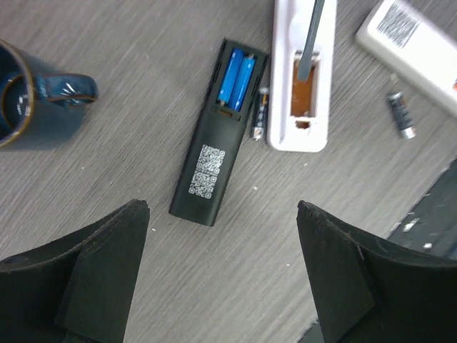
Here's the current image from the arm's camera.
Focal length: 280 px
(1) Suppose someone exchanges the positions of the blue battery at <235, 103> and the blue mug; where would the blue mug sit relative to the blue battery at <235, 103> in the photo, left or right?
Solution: Right.
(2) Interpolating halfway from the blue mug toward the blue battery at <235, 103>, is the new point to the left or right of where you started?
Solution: Right.
